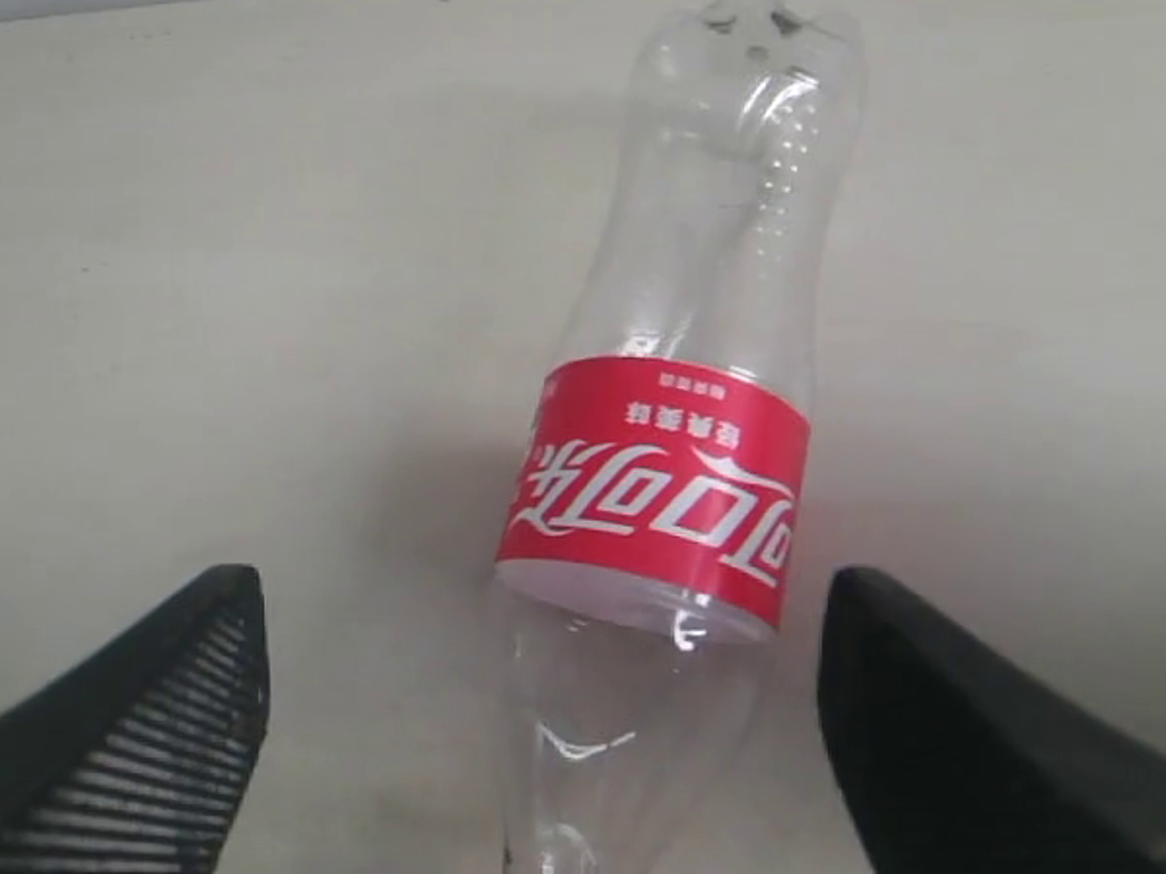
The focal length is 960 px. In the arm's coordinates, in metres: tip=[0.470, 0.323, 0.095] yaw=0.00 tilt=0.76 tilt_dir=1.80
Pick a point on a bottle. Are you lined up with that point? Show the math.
Bottle: at (646, 542)
Going straight down, the gripper lands at: (645, 696)
Gap right in the image ≈ 0.006 m
Gap up in the image ≈ 0.025 m
Image right, in the arm's axes = (cos(yaw), sin(yaw)) = (cos(0.00), sin(0.00)) = (1.000, 0.000)
Image up, in the arm's axes = (-sin(yaw), cos(yaw)) = (0.000, 1.000)
Move = gap right * image right + gap up * image up = 0.006 * (1.000, 0.000) + 0.025 * (0.000, 1.000) = (0.006, 0.025) m
Goal = tip + move = (0.470, 0.323) + (0.006, 0.025) = (0.476, 0.348) m
Distance to move = sqrt(0.006^2 + 0.025^2) = 0.026 m
Lined up (within 0.02 m)? 0.026 >= 0.02, so no
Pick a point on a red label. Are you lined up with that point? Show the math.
Red label: at (663, 470)
Going straight down, the gripper lands at: (645, 696)
Gap right in the image ≈ 0.010 m
Gap up in the image ≈ 0.040 m
Image right, in the arm's axes = (cos(yaw), sin(yaw)) = (cos(0.00), sin(0.00)) = (1.000, 0.000)
Image up, in the arm's axes = (-sin(yaw), cos(yaw)) = (0.000, 1.000)
Move = gap right * image right + gap up * image up = 0.010 * (1.000, 0.000) + 0.040 * (0.000, 1.000) = (0.010, 0.040) m
Goal = tip + move = (0.470, 0.323) + (0.010, 0.040) = (0.480, 0.363) m
Distance to move = sqrt(0.010^2 + 0.040^2) = 0.041 m
Lined up (within 0.02 m)? 0.041 >= 0.02, so no
